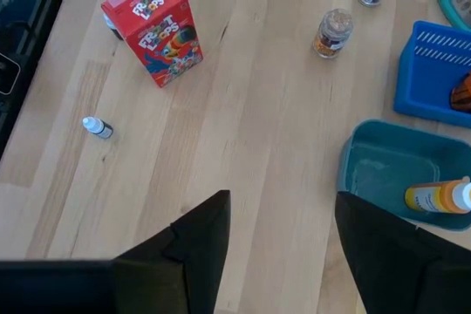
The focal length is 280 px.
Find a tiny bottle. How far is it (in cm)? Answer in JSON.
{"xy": [98, 127], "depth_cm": 33.6}
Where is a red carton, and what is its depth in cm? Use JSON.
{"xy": [153, 22], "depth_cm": 26.9}
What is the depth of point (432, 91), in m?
0.395
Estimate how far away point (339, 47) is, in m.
0.375
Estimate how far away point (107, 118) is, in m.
0.369
